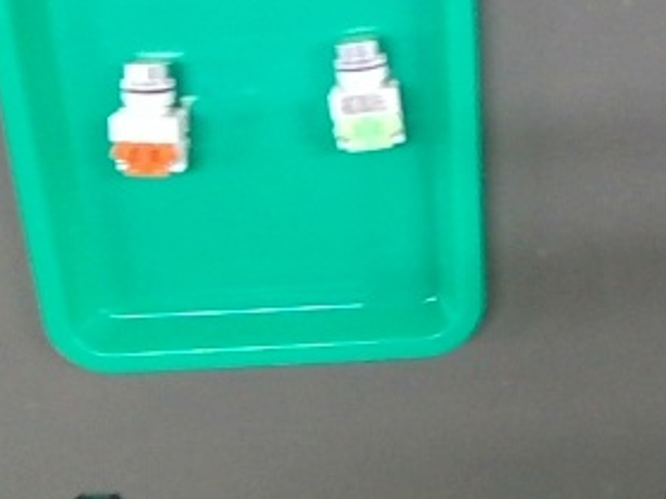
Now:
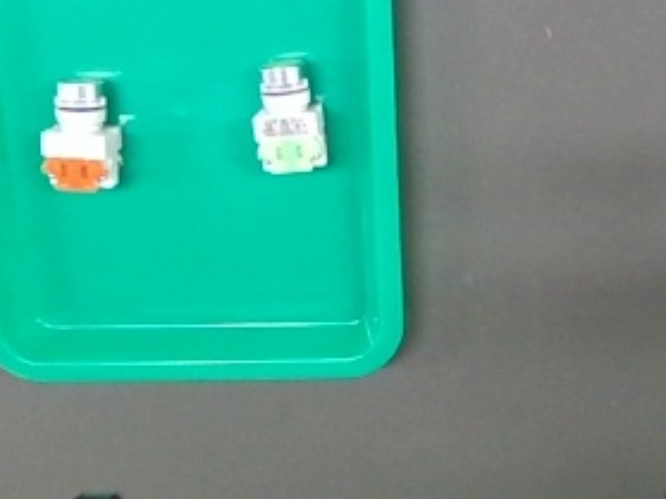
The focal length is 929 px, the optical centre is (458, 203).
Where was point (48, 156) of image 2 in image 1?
[117, 141]
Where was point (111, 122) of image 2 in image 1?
[178, 104]
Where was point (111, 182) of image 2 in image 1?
[180, 166]
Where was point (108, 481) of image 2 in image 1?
[174, 470]
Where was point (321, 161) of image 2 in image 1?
[400, 137]
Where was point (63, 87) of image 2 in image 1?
[131, 68]
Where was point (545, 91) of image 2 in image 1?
[622, 60]
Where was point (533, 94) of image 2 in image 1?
[610, 63]
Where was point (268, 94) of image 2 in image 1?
[344, 70]
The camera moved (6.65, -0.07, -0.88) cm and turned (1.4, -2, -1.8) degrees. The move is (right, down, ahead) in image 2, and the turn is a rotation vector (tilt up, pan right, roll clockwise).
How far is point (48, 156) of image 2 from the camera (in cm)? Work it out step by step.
In image 1: (117, 141)
Lens distortion: small
Corrected for the turn = (117, 141) rotated by (-1.4, 2, 1.8) degrees = (156, 154)
Shift in x = 156 − 48 = 108 px
Pixels from centre = 156 − 458 = -302 px
Depth = (focal length × move right − pixels from centre × move ahead) / shift = (929 × 6.65 − (-302) × (-0.88)) / 108 = (6177.85 − 265.76) / 108 = 5912.09 / 108 = 54.7 cm
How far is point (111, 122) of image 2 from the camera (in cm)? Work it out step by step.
In image 1: (178, 104)
Lens distortion: small
Corrected for the turn = (178, 104) rotated by (-1.4, 2, 1.8) degrees = (216, 120)
Shift in x = 216 − 111 = 105 px
Pixels from centre = 216 − 458 = -242 px
Depth = (focal length × move right − pixels from centre × move ahead) / shift = (929 × 6.65 − (-242) × (-0.88)) / 105 = (6177.85 − 212.96) / 105 = 5964.89 / 105 = 56.8 cm
